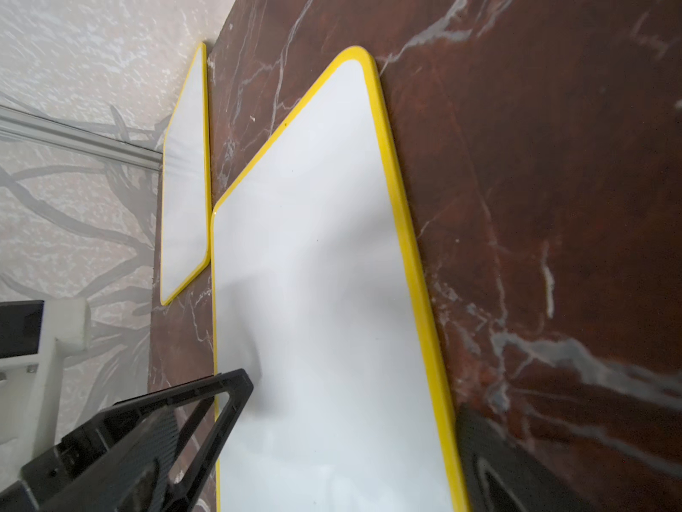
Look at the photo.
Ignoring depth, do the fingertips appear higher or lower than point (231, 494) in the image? higher
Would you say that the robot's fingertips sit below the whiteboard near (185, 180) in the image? yes
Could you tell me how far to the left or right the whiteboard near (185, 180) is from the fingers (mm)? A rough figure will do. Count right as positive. -177
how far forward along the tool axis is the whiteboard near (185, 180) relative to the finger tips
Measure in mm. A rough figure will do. 327
